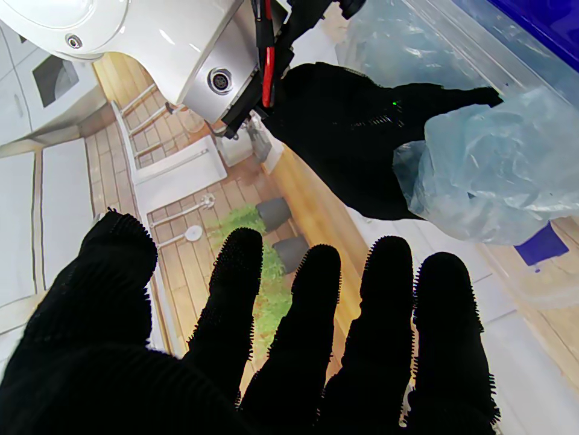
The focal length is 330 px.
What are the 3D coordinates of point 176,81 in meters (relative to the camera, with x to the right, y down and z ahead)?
(-0.057, -0.068, 0.164)

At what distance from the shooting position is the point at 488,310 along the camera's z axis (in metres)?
0.434

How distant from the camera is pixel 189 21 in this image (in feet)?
0.484

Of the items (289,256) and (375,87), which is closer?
(375,87)

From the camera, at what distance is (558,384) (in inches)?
15.25

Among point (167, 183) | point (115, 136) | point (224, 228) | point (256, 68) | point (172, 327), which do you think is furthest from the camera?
point (115, 136)

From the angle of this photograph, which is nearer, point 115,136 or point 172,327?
point 172,327

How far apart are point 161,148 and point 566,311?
0.663 metres

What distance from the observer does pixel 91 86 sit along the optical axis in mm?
746

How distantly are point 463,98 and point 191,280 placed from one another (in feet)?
1.509

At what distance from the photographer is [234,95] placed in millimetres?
171

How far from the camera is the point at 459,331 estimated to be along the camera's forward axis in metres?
0.097

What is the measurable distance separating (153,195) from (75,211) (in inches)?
6.52

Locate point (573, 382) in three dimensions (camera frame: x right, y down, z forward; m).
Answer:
(0.305, 0.177, 0.360)

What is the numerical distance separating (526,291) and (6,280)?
31.39 inches

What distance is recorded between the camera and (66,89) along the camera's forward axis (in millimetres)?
765

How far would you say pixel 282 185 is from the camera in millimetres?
574

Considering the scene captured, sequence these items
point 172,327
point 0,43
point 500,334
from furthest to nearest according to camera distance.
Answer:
point 0,43, point 172,327, point 500,334

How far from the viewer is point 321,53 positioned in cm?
62.7

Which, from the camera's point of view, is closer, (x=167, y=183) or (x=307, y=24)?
(x=307, y=24)

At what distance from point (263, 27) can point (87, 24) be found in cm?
7.6

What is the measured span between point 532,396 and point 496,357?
5.2 centimetres

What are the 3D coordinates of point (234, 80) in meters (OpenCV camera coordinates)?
(-0.028, -0.068, 0.166)
